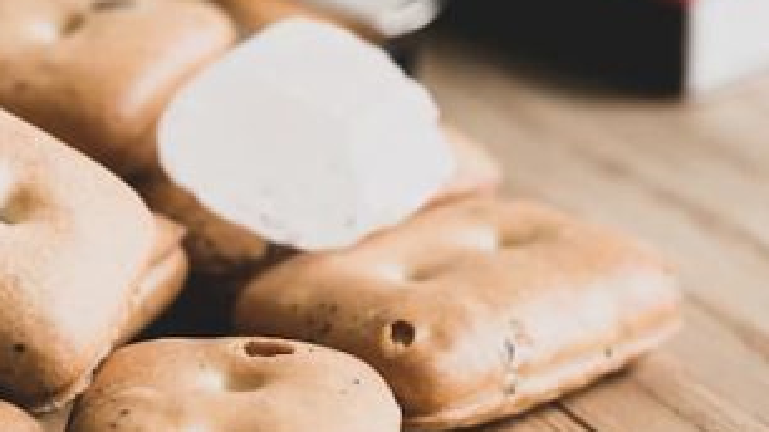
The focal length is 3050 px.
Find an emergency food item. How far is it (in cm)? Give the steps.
Pixel: (476, 310)
Opposite edges: (239, 310), (677, 305)
Size in pixels = sqrt((677 - 239)**2 + (310 - 305)**2) = 438 px
Real size ~ 3.0 cm
Distance from the camera = focal length * real size / size in pixels = 3050 * 3.0 / 438 = 20.9 cm
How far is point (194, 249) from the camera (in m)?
0.22
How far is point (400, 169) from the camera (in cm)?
21.6
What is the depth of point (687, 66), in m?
0.25
